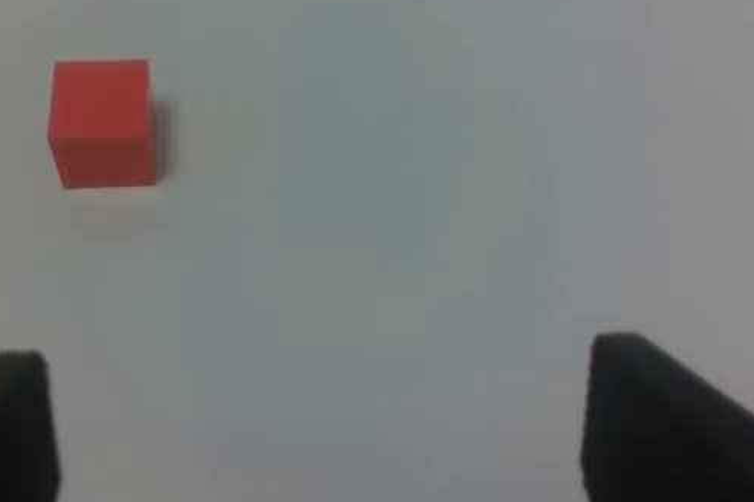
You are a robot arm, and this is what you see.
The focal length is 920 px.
distance camera to the red cube at (103, 124)	38.0 cm
